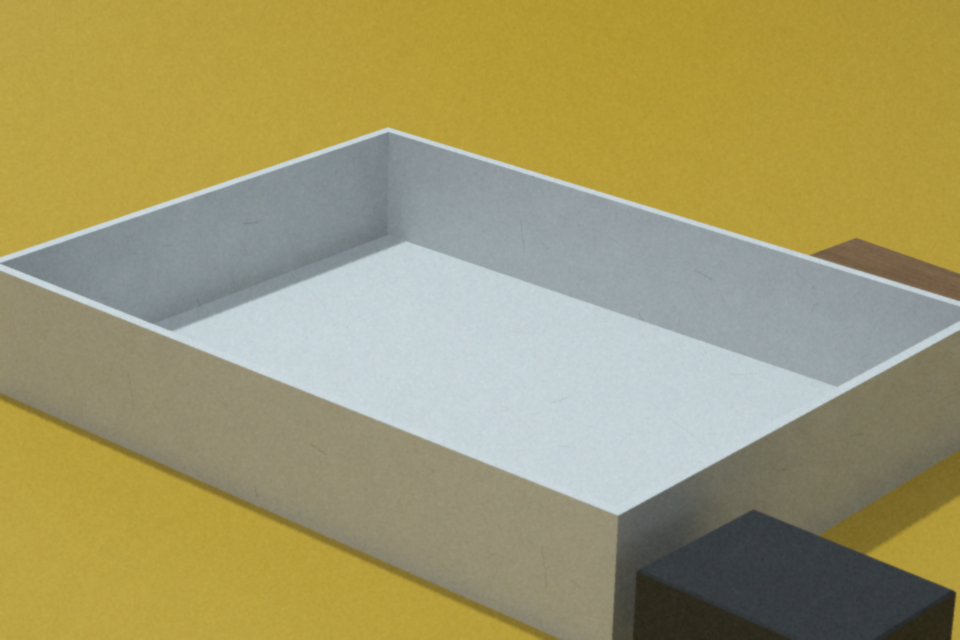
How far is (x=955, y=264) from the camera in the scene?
3.442 feet

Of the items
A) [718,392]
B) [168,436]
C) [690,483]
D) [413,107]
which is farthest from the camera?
[413,107]

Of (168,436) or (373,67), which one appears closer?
(168,436)

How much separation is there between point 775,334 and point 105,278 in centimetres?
24.5

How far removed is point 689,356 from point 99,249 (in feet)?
0.718

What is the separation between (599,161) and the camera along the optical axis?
3.792 ft

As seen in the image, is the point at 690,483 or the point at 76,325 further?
the point at 76,325

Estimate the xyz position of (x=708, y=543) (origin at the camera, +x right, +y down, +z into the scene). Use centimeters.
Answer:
(6.5, 6.4, 73.5)

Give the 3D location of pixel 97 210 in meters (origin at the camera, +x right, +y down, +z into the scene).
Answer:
(-0.161, -0.046, 1.083)

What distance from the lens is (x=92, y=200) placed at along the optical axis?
1.094 metres

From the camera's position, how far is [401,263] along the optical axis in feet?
3.369

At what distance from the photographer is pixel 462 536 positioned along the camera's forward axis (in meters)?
0.775

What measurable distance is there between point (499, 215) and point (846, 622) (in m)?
0.352

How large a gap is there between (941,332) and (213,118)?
0.449 meters

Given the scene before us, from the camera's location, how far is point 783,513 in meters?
0.804

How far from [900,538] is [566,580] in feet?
0.433

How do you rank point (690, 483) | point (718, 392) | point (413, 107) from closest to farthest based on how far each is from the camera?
point (690, 483) → point (718, 392) → point (413, 107)

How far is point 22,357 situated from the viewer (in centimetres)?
89.6

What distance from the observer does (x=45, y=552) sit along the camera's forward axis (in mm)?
802

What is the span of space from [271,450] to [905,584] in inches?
8.50

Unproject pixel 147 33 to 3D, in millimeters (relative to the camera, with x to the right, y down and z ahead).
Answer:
(-171, -147, 1323)

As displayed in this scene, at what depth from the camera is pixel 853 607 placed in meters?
0.702

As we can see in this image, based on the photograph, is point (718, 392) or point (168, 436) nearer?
point (168, 436)
